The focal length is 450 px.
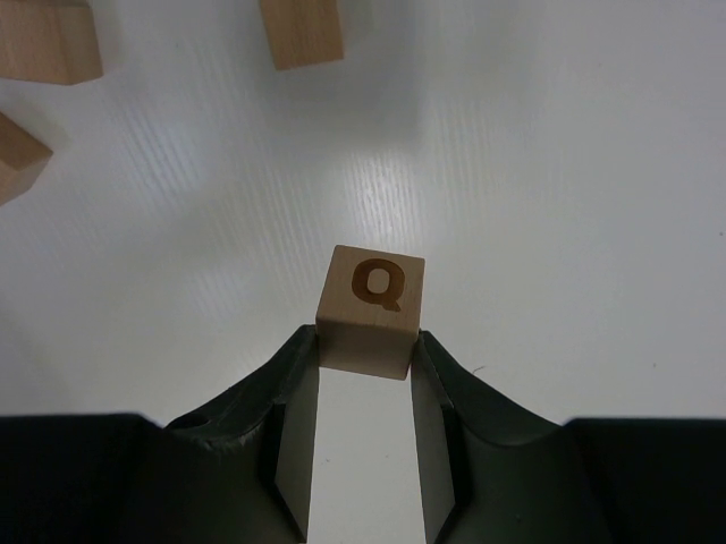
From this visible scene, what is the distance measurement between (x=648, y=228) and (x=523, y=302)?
0.084 meters

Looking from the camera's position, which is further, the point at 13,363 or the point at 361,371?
the point at 13,363

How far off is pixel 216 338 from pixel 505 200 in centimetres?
20.2

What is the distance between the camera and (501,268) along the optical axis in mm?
274

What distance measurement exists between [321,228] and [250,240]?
0.042m

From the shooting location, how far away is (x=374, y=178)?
24.2 centimetres

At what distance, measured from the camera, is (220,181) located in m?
0.240

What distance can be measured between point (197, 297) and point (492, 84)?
208mm

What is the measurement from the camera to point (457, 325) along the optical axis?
295 millimetres

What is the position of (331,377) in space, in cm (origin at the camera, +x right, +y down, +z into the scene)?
(-2.8, 7.1, 31.6)

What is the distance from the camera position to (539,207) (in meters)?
0.254

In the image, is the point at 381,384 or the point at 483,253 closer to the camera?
the point at 483,253

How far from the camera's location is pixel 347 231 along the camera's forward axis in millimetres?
258

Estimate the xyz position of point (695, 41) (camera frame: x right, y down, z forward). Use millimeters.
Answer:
(156, -114, 212)

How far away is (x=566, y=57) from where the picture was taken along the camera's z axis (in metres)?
0.214

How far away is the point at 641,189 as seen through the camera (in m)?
0.250

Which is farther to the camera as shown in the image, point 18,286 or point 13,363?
point 13,363

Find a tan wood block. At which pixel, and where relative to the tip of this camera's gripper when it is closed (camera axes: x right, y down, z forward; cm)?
(371, 309), offset (0.3, -1.2, -1.5)
